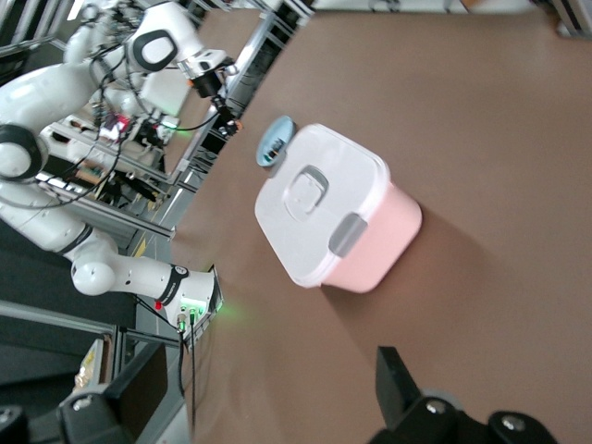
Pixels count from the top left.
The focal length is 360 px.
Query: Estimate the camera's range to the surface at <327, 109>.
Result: 102.0 centimetres.
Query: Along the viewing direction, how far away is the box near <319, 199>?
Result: 60.8 centimetres.
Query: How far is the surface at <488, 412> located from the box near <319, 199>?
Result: 37.7 centimetres.
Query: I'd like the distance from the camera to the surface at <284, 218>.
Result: 67.2 centimetres.
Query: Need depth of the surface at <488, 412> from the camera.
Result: 42.9 centimetres.
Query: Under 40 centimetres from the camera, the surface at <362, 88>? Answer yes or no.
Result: No.
